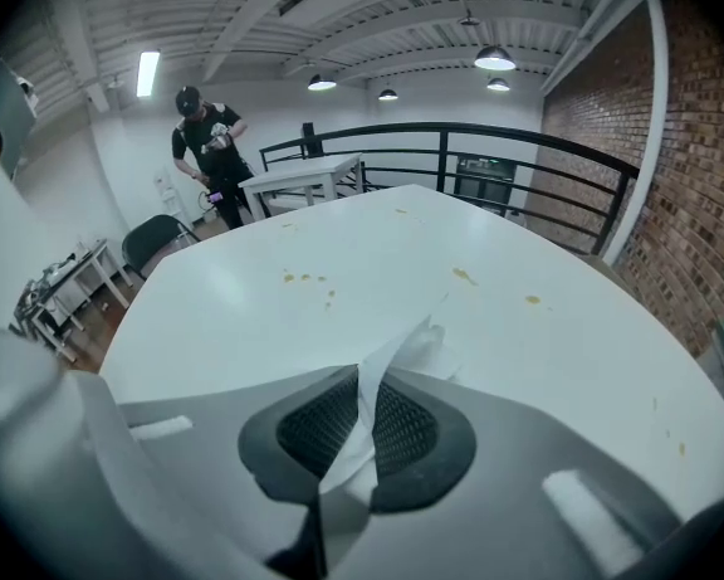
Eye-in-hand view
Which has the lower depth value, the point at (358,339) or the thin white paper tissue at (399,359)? The thin white paper tissue at (399,359).
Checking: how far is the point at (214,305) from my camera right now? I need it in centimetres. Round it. 17cm.
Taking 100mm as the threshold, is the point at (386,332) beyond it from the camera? Yes.
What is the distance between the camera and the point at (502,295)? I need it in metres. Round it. 0.14m.
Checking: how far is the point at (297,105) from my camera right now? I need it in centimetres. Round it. 305cm.
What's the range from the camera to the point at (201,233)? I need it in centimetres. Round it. 249cm.
